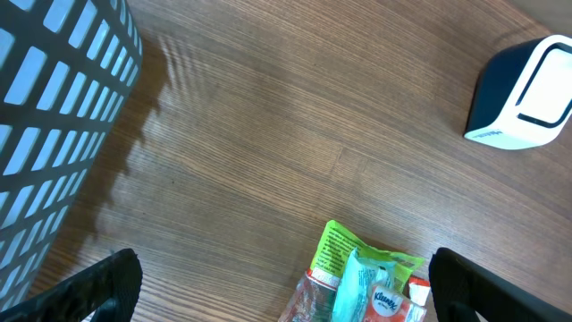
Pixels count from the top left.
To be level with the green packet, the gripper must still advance 19 cm.
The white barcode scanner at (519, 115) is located 37 cm from the end effector's fingertips.
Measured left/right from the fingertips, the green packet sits 6 cm to the right.
